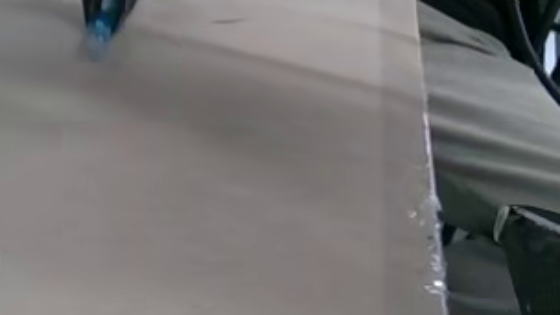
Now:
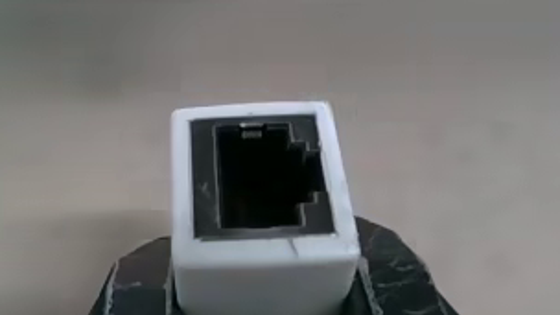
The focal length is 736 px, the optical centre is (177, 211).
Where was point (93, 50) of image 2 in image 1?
out of view
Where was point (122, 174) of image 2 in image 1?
out of view
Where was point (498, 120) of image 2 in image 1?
out of view
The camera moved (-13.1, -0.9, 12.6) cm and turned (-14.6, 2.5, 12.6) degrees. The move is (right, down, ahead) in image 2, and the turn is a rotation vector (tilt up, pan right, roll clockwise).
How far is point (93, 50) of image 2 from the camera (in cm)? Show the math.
Match in image 1: out of view, so can't triangulate
Depth by eye ≈ 12.8 cm
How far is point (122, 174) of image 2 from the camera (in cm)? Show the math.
Match in image 1: out of view, so can't triangulate
Depth by eye ≈ 11.3 cm
